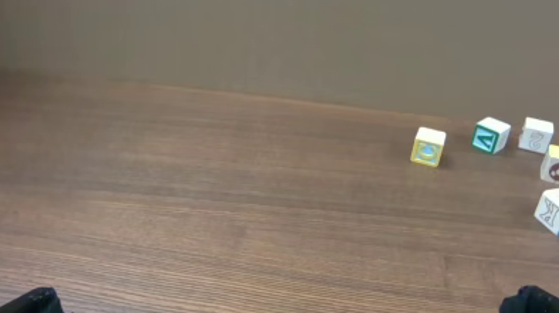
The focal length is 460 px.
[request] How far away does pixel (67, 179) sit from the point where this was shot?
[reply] Its depth is about 0.441 m.
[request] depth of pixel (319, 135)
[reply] About 0.549 m from the camera.
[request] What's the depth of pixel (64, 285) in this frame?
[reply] Around 0.327 m.
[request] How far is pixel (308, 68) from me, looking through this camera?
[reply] Maybe 0.616 m.
